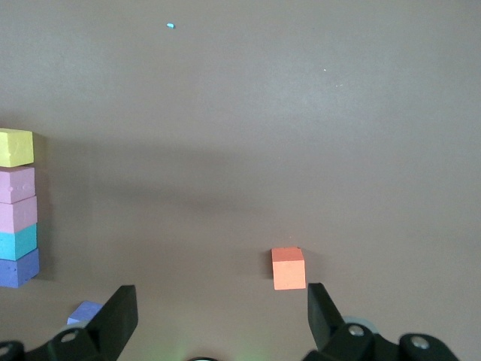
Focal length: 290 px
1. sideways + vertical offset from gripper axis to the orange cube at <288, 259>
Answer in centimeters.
Right: 10.2 cm; down: 13.4 cm.
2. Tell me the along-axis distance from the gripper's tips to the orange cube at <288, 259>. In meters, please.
0.378 m.
